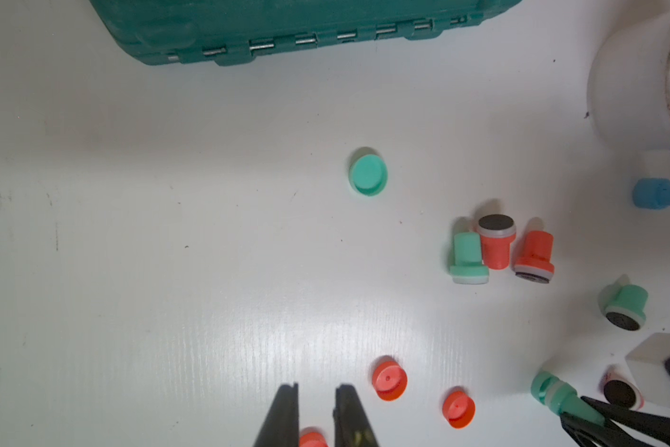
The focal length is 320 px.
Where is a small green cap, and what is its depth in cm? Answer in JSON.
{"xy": [368, 169], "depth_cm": 22.1}
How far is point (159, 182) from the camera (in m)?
0.193
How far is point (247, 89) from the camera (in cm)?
19.9
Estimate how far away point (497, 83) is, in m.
0.241
